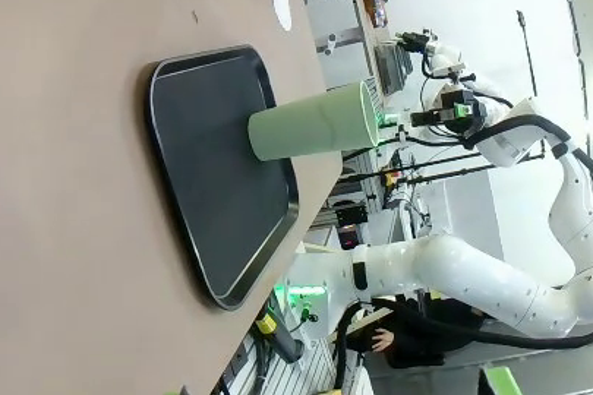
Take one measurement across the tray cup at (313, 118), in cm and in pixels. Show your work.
True span ≈ 7.2 cm
Edge pixels: (309, 97), (321, 152)
Span in the image = sqrt((321 - 309)^2 + (152 - 97)^2) = 56 px
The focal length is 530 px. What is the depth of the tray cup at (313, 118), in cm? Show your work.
Depth = focal length * true span / span in the image = 530 * 7.2 / 56 = 68.1 cm
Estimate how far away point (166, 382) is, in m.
0.414
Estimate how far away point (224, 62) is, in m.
0.637
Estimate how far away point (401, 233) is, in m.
2.788
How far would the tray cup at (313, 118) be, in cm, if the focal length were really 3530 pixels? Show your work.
Depth = focal length * true span / span in the image = 3530 * 7.2 / 56 = 453.9 cm
